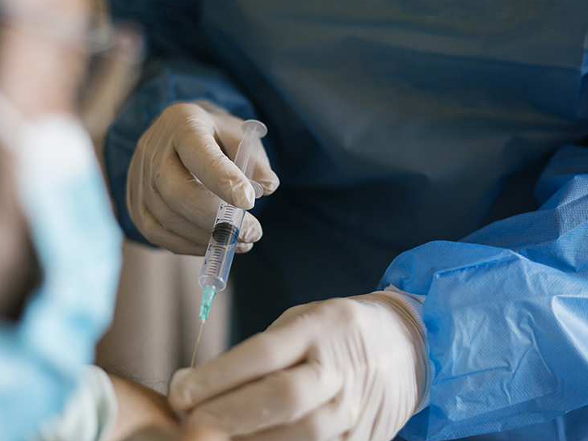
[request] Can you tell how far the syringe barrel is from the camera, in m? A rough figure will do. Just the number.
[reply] 0.41
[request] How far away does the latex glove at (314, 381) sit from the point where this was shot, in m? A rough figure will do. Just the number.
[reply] 0.33
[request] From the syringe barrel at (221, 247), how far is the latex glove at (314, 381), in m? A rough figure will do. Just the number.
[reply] 0.12
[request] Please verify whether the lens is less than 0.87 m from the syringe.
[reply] Yes.
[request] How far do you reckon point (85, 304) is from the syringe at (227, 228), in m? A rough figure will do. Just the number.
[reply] 0.16
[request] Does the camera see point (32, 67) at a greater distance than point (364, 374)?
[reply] No.
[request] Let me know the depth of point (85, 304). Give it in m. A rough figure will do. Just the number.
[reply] 0.51
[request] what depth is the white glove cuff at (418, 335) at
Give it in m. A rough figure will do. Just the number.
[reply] 0.38
